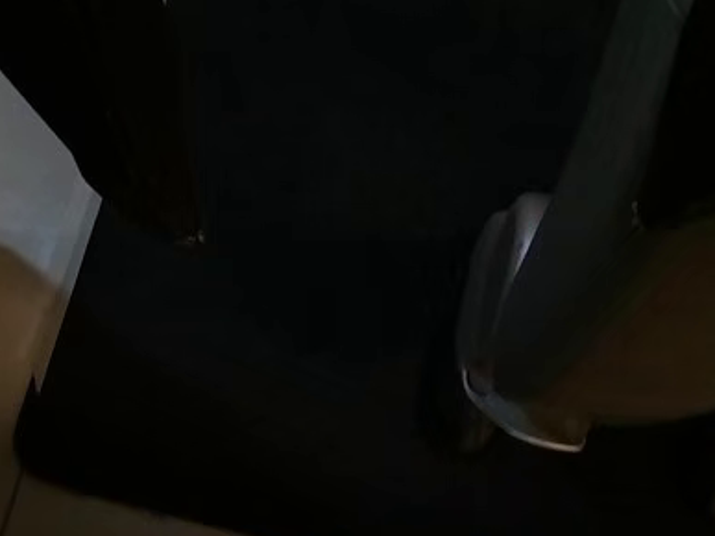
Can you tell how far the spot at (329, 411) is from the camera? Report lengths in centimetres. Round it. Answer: 53 centimetres
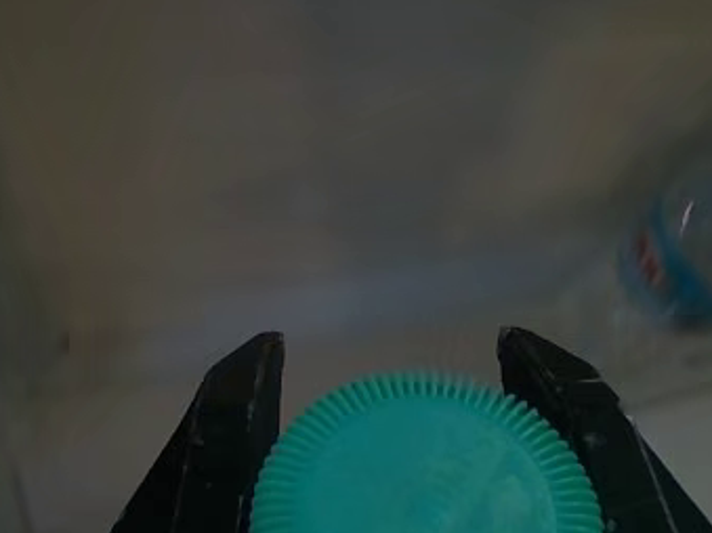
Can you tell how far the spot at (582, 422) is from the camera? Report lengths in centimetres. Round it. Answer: 8 centimetres
